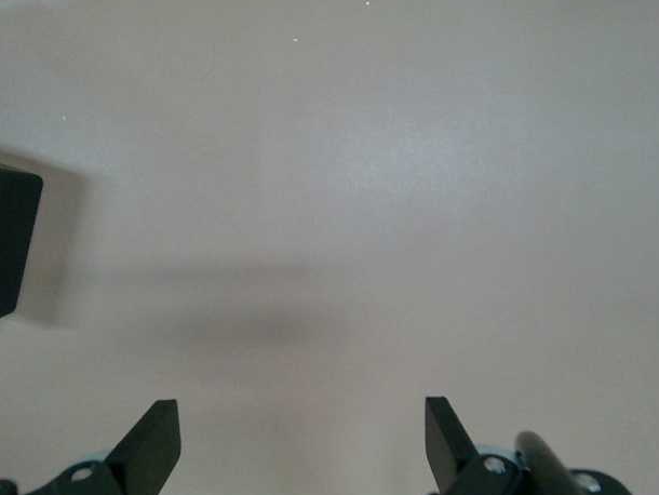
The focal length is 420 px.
- the surface at [499, 259] depth estimate: 633 mm
- spatial distance the surface at [548, 438] to the surface at [499, 259]: 303 mm
- depth to the surface at [535, 256]: 631 mm
- point-to-point distance the surface at [190, 250]–the surface at [230, 352]: 174 mm
- sensor-to-surface at [580, 108] distance: 607 mm
- the surface at [535, 256] ↔ the surface at [580, 108] distance: 225 mm
- the surface at [548, 438] observed depth: 660 mm
- the surface at [14, 455] distance to camera: 691 mm
